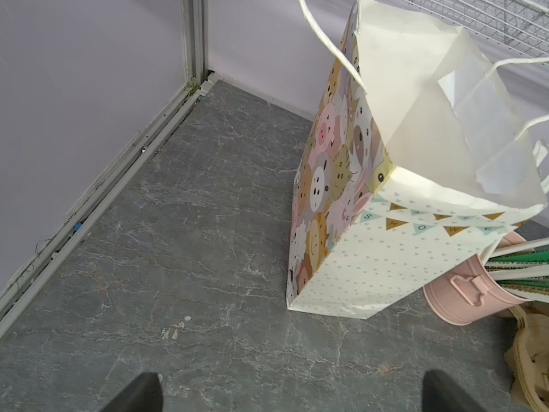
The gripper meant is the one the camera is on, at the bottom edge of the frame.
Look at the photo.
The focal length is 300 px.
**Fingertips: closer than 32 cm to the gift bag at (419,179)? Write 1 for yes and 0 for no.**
1

